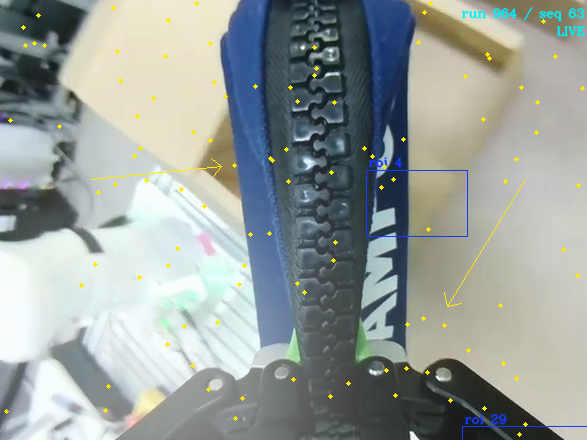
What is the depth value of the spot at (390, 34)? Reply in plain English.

From the look of it, the spot at (390, 34) is 100 mm from the camera.

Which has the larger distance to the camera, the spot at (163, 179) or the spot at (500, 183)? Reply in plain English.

Of the spot at (163, 179) and the spot at (500, 183), the one sitting further away is the spot at (163, 179).

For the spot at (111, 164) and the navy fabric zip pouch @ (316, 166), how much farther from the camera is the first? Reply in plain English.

The spot at (111, 164) is more remote from the camera than the navy fabric zip pouch @ (316, 166) by 1771 mm.

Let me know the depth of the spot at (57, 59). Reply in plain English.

From where the picture was taken, the spot at (57, 59) is about 1614 mm away.

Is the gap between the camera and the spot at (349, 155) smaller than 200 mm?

yes

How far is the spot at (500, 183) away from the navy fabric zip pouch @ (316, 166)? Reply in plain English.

The estimated distance from the navy fabric zip pouch @ (316, 166) to the spot at (500, 183) is 291 mm.

